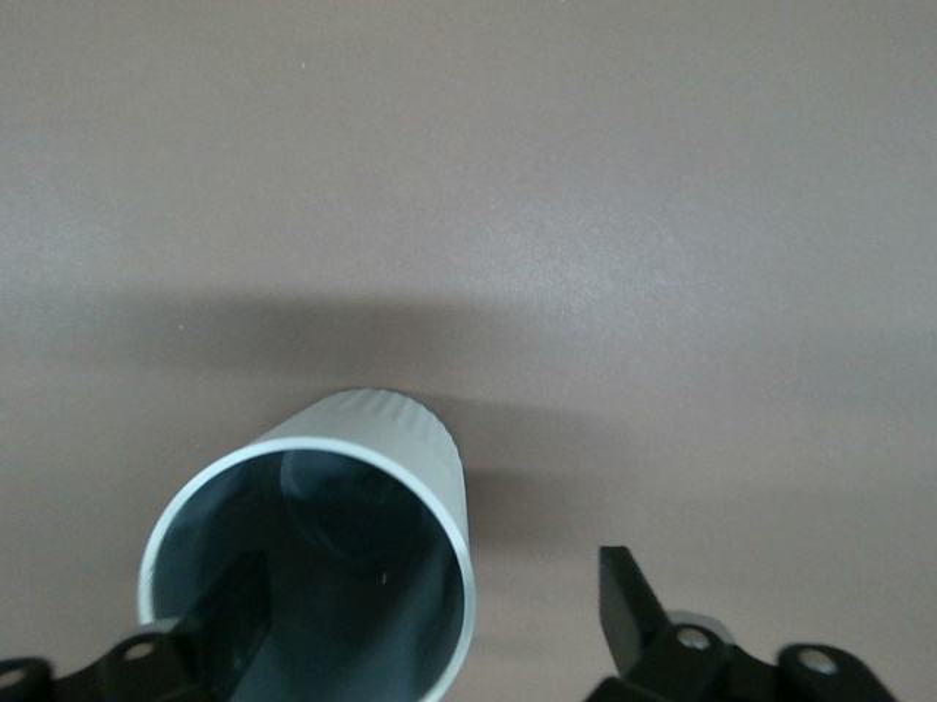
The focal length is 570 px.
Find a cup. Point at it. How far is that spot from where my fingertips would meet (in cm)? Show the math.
Where the fingertips would meet: pixel (434, 559), depth ≈ 16.4 cm
Cup: pixel (349, 493), depth ≈ 22.3 cm
Ahead = object depth - fingertip depth = 22.3 - 16.4 = 5.9 cm
Right of the fingertips ≈ -3.8 cm
Down from the fingertips ≈ -0.4 cm
Total distance = √(ahead² + right² + down²) = √(5.9² + (-3.8)² + (-0.4)²) = 7.0 cm
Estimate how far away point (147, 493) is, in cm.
22.4
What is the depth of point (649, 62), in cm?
20.9
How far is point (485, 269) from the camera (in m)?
0.216
